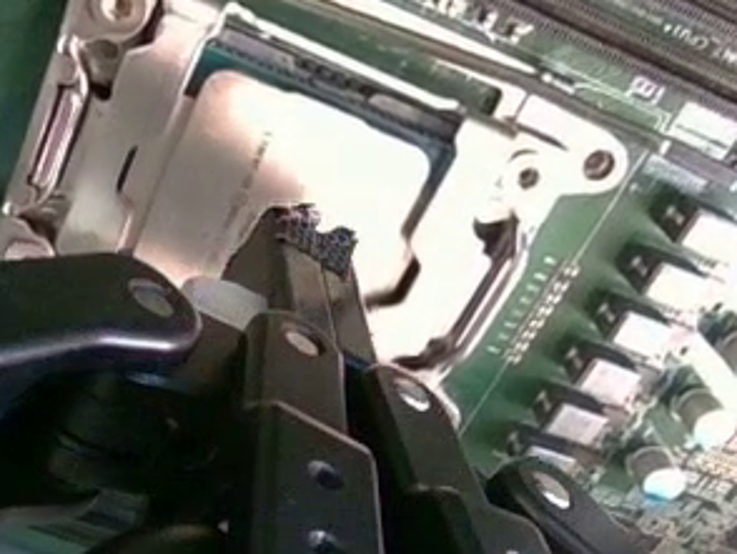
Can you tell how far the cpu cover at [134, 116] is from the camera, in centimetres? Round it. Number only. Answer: 15
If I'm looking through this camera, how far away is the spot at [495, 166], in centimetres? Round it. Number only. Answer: 16
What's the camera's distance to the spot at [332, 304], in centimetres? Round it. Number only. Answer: 15
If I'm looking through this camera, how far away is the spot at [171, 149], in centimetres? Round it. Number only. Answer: 16
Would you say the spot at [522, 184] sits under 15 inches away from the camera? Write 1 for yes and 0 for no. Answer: 1
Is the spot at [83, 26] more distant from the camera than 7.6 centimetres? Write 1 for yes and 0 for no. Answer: 1
